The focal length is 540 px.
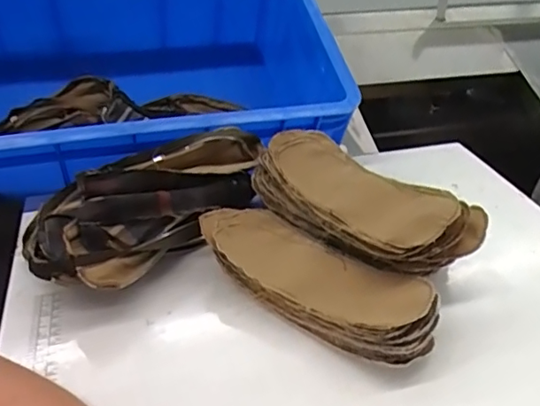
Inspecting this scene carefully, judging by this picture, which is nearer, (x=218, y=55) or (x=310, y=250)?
(x=310, y=250)

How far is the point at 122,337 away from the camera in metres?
0.42

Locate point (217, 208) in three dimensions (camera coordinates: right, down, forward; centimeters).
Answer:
(-4.8, 0.5, 49.6)

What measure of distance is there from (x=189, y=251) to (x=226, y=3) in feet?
1.68

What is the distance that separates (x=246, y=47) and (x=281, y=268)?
0.56 m

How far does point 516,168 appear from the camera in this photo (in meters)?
2.01

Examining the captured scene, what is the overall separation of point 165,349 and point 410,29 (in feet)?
2.87

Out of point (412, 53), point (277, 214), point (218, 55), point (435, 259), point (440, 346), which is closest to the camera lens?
point (440, 346)

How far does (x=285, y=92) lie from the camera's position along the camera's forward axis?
81.9 cm

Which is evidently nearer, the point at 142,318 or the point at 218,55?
the point at 142,318

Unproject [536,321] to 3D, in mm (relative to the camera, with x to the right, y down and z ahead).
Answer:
(226, 100, 460)

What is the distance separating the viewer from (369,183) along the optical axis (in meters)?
0.50

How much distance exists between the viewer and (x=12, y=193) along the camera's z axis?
1.962 feet

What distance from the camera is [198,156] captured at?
55.0 cm

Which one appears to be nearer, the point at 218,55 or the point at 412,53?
the point at 218,55

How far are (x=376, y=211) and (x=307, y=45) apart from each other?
13.93 inches

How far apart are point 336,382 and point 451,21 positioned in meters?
0.88

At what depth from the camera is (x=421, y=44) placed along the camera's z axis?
1.08 metres

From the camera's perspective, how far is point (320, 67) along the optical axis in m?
0.69

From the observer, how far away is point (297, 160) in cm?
53.8

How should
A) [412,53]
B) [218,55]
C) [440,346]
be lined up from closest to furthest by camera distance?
[440,346], [218,55], [412,53]

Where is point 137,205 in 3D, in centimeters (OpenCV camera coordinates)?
(-11.1, 0.2, 45.6)

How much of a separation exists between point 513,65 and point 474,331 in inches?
28.81
